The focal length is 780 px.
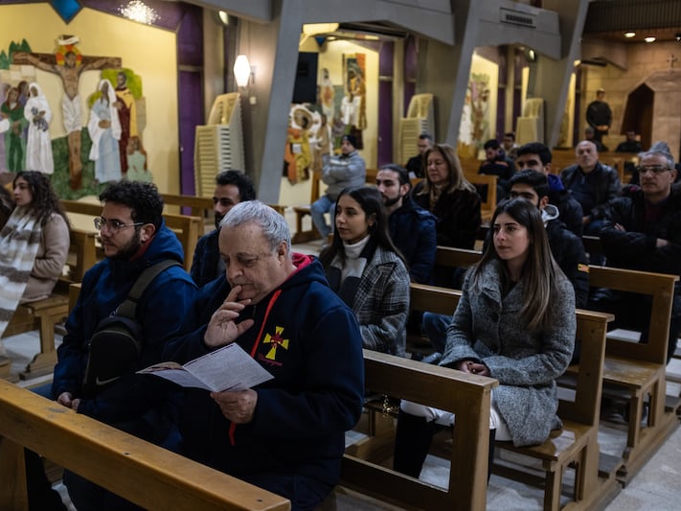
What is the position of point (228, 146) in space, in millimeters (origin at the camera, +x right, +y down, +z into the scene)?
(-1471, -1433, 10183)

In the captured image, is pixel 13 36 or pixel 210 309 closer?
pixel 210 309

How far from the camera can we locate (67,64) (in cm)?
945

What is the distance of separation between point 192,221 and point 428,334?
99.1 inches

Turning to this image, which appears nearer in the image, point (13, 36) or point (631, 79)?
point (13, 36)

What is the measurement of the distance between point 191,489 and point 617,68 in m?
21.7

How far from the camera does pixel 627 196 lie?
501 centimetres

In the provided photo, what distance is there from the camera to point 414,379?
2463mm

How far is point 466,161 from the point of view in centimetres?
1194

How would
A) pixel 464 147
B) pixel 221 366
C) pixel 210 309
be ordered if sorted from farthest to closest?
pixel 464 147, pixel 210 309, pixel 221 366

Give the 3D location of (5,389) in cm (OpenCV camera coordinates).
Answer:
(-96, 38, 220)

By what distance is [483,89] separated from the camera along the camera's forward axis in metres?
17.9

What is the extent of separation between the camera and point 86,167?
389 inches

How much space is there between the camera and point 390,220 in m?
4.61

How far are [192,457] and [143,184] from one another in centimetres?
112

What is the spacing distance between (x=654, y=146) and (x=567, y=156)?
8272 millimetres

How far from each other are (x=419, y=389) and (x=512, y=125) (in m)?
17.4

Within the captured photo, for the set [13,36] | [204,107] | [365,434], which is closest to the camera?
[365,434]

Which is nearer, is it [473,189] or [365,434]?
[365,434]

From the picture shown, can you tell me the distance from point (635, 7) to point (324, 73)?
7927 mm

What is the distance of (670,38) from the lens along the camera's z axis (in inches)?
781

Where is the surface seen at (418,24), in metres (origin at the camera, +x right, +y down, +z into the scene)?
(1.23, -3.67, 12.38)

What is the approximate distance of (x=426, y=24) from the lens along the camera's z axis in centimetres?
1257
